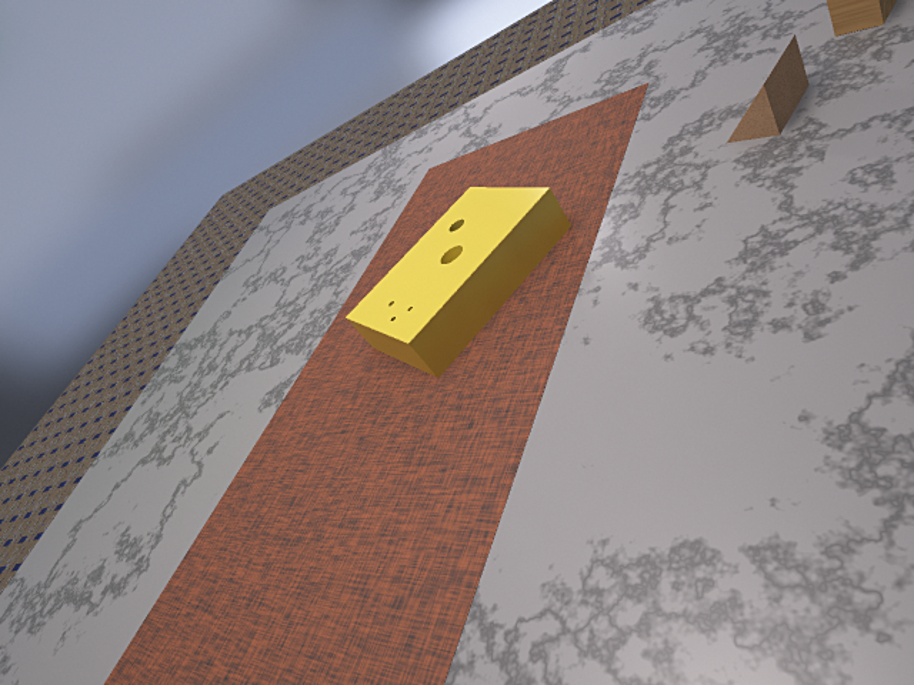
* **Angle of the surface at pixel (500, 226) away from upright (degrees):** 90 deg
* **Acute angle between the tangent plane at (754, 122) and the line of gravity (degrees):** 0 deg
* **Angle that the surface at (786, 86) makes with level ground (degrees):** 90 deg
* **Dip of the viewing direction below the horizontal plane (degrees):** 32 deg
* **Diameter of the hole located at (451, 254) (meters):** 0.02 meters
